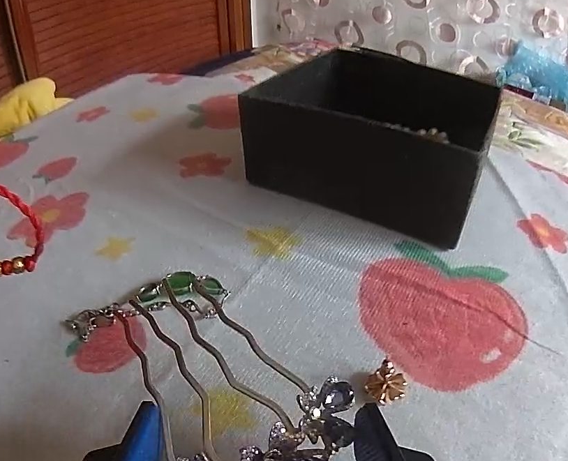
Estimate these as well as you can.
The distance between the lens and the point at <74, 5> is 805 mm.
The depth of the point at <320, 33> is 2090 mm.
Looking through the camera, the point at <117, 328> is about 169 mm away.
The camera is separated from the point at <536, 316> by 172 mm.
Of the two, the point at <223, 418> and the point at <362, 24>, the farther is the point at <362, 24>.
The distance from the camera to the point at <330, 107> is 310 mm.
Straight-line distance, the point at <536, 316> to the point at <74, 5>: 1030 mm.
